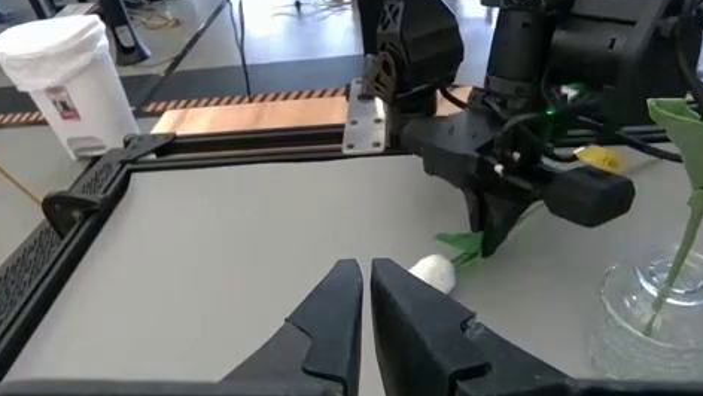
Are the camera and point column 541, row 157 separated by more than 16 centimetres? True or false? true
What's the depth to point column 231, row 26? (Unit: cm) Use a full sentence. In this image, the depth of point column 231, row 26 is roughly 336.4 centimetres.
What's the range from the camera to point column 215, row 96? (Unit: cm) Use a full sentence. Measured from the camera, point column 215, row 96 is 258.5 centimetres away.
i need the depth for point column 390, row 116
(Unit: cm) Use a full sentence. Point column 390, row 116 sits 54.7 centimetres from the camera.
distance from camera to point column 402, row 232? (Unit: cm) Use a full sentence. In this image, the depth of point column 402, row 232 is roughly 46.8 centimetres.
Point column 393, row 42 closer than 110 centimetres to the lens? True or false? true
